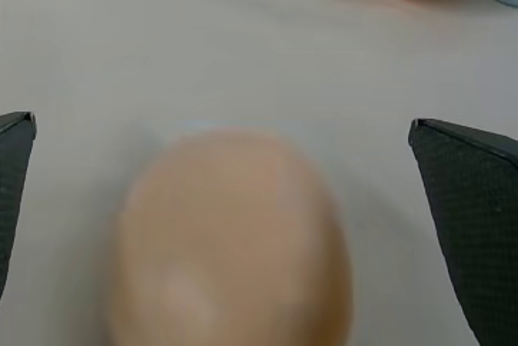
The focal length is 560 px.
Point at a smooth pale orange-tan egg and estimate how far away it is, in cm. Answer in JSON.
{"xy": [231, 308], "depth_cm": 8.1}
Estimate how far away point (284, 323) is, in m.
0.082
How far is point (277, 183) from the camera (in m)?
0.099
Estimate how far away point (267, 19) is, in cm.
18.1
